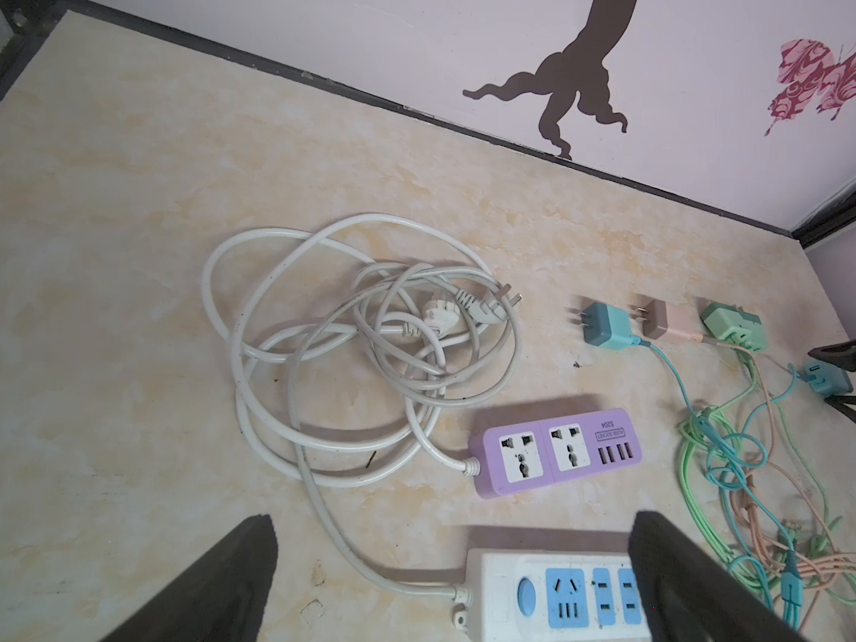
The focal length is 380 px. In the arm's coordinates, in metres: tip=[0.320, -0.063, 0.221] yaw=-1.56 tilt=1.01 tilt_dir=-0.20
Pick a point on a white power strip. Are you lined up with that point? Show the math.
White power strip: at (543, 597)
Spot straight below the gripper: (351, 546)
Error right in the picture ≈ 0.135 m
Error up in the picture ≈ -0.030 m
Picture right, in the arm's axes = (cos(yaw), sin(yaw)) = (cos(-1.56), sin(-1.56)) = (0.011, -1.000)
Picture up, in the arm's axes = (-sin(yaw), cos(yaw)) = (1.000, 0.011)
Move = error right × picture right + error up × picture up = 0.135 × (0.011, -1.000) + (-0.030) × (1.000, 0.011) = (-0.029, -0.135) m
Goal = tip + move = (0.320, -0.063) + (-0.029, -0.135) = (0.291, -0.198) m
Length of the move = √((-0.029)² + (-0.135)²) = 0.138 m
Lined up (within 0.02 m)? 0.138 ≥ 0.02, so no
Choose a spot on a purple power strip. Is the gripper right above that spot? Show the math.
Purple power strip: at (547, 452)
Spot straight below the gripper: (351, 546)
Error right in the picture ≈ 0.150 m
Error up in the picture ≈ 0.063 m
Picture right, in the arm's axes = (cos(yaw), sin(yaw)) = (cos(-1.56), sin(-1.56)) = (0.011, -1.000)
Picture up, in the arm's axes = (-sin(yaw), cos(yaw)) = (1.000, 0.011)
Move = error right × picture right + error up × picture up = 0.150 × (0.011, -1.000) + 0.063 × (1.000, 0.011) = (0.065, -0.149) m
Goal = tip + move = (0.320, -0.063) + (0.065, -0.149) = (0.385, -0.212) m
Length of the move = √(0.065² + (-0.149)²) = 0.163 m
Lined up (within 0.02 m)? 0.163 ≥ 0.02, so no
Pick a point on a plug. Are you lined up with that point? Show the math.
Plug: at (607, 327)
Spot straight below the gripper: (351, 546)
Error right in the picture ≈ 0.245 m
Error up in the picture ≈ 0.191 m
Picture right, in the arm's axes = (cos(yaw), sin(yaw)) = (cos(-1.56), sin(-1.56)) = (0.011, -1.000)
Picture up, in the arm's axes = (-sin(yaw), cos(yaw)) = (1.000, 0.011)
Move = error right × picture right + error up × picture up = 0.245 × (0.011, -1.000) + 0.191 × (1.000, 0.011) = (0.194, -0.243) m
Goal = tip + move = (0.320, -0.063) + (0.194, -0.243) = (0.514, -0.306) m
Length of the move = √(0.194² + (-0.243)²) = 0.311 m
Lined up (within 0.02 m)? 0.311 ≥ 0.02, so no
